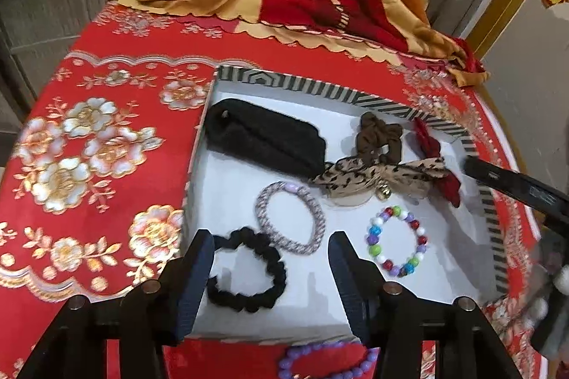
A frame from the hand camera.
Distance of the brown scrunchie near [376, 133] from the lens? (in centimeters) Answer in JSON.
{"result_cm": 24.3}
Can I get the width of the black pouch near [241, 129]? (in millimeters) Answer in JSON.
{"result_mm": 47}
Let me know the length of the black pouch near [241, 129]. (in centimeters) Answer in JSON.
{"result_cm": 10.5}
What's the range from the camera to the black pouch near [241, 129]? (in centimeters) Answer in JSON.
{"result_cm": 20.9}
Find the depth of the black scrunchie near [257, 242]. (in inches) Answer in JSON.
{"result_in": 7.5}
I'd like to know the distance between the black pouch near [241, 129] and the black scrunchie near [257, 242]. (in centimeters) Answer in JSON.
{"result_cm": 8.9}
